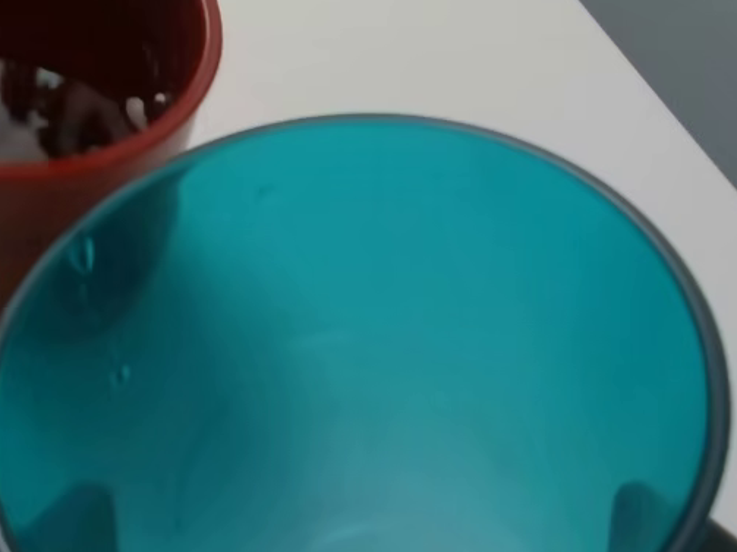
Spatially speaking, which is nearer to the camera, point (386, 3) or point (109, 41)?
point (109, 41)

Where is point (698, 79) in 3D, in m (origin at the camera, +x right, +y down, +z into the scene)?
(0.169, -0.101, 0.471)

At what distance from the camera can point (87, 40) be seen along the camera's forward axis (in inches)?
8.95

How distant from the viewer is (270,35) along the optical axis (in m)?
0.30

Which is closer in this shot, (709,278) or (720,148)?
(709,278)

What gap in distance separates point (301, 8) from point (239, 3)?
2.2cm

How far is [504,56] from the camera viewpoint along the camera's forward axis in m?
0.33

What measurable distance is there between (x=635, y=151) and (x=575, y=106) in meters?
0.03

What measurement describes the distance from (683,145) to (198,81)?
0.23m

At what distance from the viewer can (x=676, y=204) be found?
1.078 feet

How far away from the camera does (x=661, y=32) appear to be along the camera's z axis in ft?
1.56

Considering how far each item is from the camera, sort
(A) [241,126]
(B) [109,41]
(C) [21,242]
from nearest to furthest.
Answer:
(C) [21,242]
(B) [109,41]
(A) [241,126]

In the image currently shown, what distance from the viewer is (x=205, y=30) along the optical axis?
17.5 cm

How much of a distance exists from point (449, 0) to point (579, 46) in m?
0.05

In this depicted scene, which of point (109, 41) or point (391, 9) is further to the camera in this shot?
point (391, 9)

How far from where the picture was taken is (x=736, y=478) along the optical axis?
0.29 m

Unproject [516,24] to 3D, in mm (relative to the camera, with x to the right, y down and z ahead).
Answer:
(55, -95, 340)

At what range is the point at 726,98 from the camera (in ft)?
1.52

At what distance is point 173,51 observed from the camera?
0.20m

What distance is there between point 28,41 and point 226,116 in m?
0.07

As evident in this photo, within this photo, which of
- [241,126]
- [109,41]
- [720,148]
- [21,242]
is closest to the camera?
[21,242]

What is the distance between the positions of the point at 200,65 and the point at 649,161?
0.696 feet

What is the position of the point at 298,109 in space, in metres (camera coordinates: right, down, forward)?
(-0.023, -0.054, 0.291)
